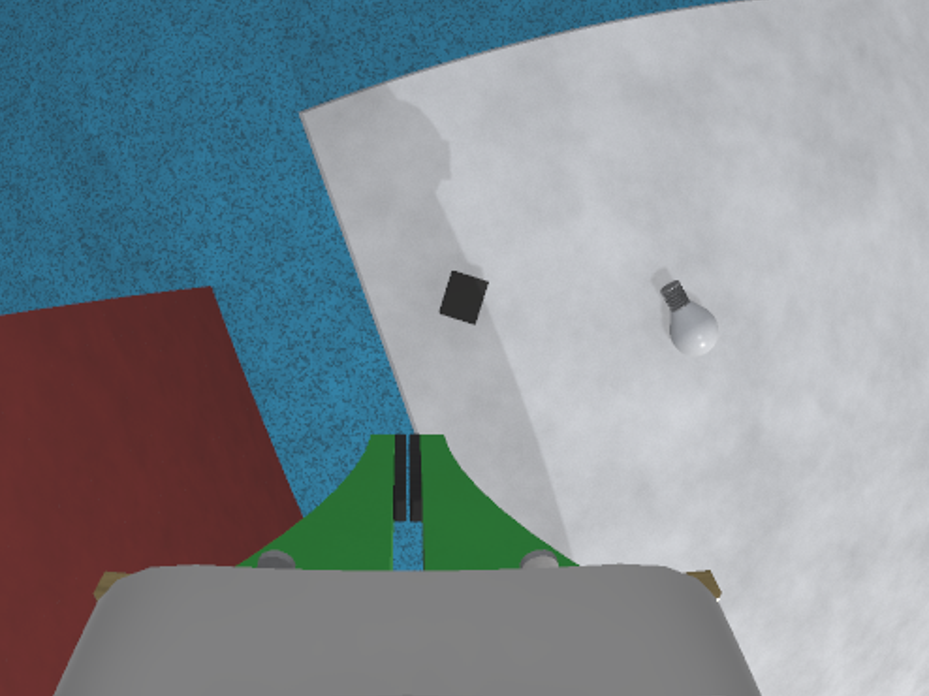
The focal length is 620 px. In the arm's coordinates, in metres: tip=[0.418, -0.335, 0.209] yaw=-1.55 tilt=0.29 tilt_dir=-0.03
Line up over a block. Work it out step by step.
Block: at (463, 298)
Spot straight below the gripper: (401, 342)
Error right in the picture ≈ 0.029 m
Error up in the picture ≈ 0.022 m
Picture right, in the arm's axes = (cos(yaw), sin(yaw)) = (cos(-1.55), sin(-1.55)) = (0.021, -1.000)
Picture up, in the arm's axes = (-sin(yaw), cos(yaw)) = (1.000, 0.021)
Move = error right × picture right + error up × picture up = 0.029 × (0.021, -1.000) + 0.022 × (1.000, 0.021) = (0.023, -0.029) m
Target = tip + move = (0.418, -0.335) + (0.023, -0.029) = (0.441, -0.364) m
Length of the move = √(0.023² + (-0.029)²) = 0.037 m
Already lined up (within 0.02 m)? 0.037 ≥ 0.02, so no
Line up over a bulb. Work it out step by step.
Bulb: at (689, 322)
Spot straight below the gripper: (401, 342)
Error right in the picture ≈ 0.143 m
Error up in the picture ≈ 0.013 m
Picture right, in the arm's axes = (cos(yaw), sin(yaw)) = (cos(-1.55), sin(-1.55)) = (0.021, -1.000)
Picture up, in the arm's axes = (-sin(yaw), cos(yaw)) = (1.000, 0.021)
Move = error right × picture right + error up × picture up = 0.143 × (0.021, -1.000) + 0.013 × (1.000, 0.021) = (0.016, -0.143) m
Target = tip + move = (0.418, -0.335) + (0.016, -0.143) = (0.434, -0.478) m
Length of the move = √(0.016² + (-0.143)²) = 0.144 m
Already lined up (within 0.02 m)? 0.144 ≥ 0.02, so no
